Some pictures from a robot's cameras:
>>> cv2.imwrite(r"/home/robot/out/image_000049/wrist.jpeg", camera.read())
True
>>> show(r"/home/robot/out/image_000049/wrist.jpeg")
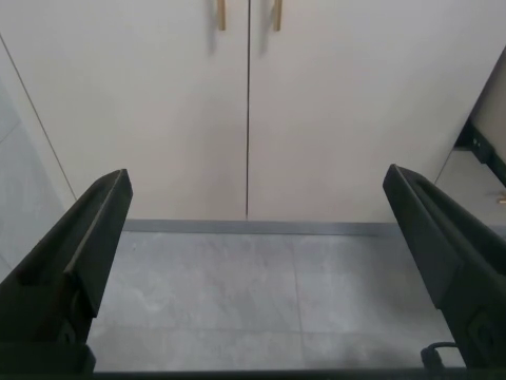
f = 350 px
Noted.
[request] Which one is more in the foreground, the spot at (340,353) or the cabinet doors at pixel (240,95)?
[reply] cabinet doors at pixel (240,95)
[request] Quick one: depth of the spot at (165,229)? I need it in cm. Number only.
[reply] 95.4
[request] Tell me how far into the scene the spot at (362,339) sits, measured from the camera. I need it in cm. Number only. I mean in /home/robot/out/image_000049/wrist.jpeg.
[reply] 75.9
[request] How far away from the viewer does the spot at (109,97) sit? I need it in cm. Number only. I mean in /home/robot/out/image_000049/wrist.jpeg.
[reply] 59.4
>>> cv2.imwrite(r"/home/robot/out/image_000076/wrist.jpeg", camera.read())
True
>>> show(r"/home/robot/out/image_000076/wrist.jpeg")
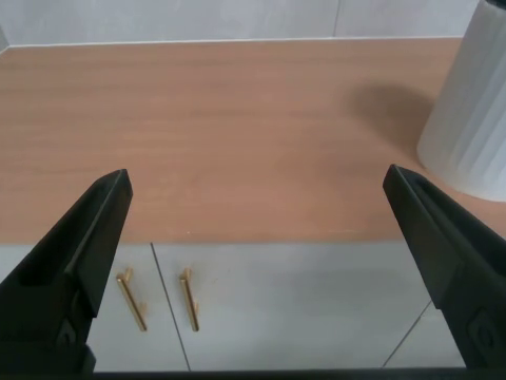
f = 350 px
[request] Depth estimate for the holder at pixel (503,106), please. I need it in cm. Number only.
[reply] 34.6
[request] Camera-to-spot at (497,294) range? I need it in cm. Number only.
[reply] 7.7
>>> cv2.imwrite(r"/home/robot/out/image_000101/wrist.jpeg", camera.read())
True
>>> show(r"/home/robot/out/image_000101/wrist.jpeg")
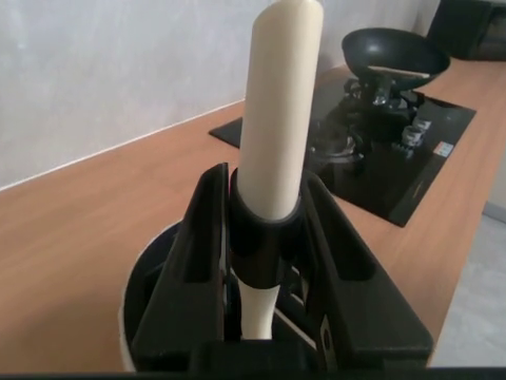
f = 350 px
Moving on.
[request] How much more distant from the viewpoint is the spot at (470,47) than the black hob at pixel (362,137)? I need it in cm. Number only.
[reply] 63.9
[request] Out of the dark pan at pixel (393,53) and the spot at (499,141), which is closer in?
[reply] spot at (499,141)
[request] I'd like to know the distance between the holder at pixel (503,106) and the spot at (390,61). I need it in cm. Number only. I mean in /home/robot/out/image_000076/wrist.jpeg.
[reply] 42.1
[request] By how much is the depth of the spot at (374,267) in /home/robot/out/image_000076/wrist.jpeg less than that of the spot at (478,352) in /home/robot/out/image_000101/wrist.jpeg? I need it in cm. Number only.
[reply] 72.0
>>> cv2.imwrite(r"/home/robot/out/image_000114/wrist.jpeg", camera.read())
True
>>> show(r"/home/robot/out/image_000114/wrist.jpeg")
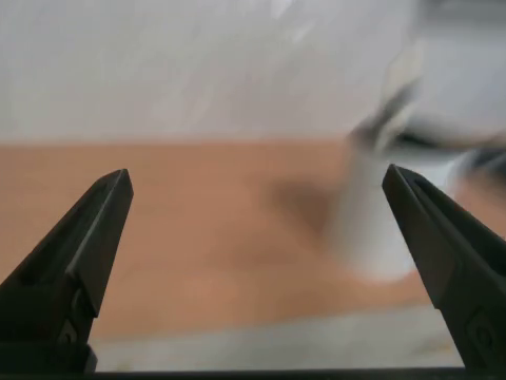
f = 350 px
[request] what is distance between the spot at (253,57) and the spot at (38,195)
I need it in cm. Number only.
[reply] 55.6
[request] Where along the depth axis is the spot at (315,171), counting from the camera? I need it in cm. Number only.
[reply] 68.1
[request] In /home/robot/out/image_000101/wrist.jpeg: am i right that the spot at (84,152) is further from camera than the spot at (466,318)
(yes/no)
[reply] no
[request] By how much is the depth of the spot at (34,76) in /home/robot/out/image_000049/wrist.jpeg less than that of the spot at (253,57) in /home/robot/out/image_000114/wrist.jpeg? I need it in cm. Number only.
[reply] 26.0
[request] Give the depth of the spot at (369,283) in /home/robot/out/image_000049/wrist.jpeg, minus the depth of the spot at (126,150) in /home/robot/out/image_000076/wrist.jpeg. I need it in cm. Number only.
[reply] 37.9
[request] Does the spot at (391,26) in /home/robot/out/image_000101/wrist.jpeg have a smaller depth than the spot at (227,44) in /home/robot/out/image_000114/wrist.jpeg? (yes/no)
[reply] no
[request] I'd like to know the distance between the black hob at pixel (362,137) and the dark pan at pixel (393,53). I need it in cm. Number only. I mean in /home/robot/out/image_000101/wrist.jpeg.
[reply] 36.3
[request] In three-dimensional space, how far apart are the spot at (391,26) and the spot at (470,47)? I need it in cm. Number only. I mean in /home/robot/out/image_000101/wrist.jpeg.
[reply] 34.1
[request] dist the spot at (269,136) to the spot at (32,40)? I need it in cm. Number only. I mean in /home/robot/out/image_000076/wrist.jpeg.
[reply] 65.9
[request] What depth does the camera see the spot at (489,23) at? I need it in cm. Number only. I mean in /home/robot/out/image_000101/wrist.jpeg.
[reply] 132.7
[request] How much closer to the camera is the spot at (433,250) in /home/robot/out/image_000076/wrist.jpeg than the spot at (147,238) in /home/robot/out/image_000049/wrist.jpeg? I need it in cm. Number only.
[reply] 84.4
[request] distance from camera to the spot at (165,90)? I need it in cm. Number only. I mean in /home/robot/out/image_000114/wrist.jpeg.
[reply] 82.0
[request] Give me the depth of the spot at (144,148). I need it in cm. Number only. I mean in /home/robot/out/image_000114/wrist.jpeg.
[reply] 70.9
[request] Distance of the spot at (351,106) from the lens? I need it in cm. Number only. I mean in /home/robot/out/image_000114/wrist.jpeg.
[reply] 95.0
